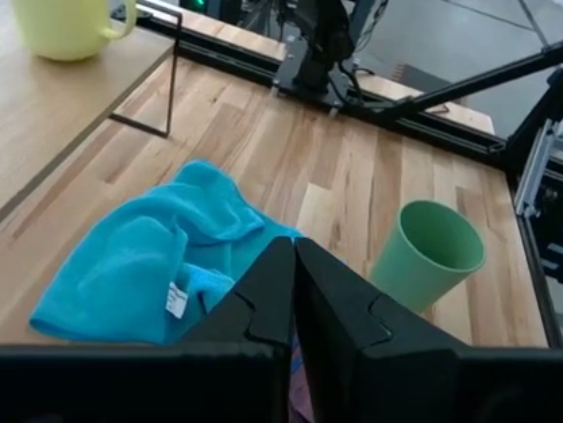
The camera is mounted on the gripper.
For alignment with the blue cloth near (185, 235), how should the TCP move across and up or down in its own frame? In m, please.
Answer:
0.081 metres to the left and 0.134 metres down
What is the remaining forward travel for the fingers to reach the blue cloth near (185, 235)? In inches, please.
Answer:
10.9 inches
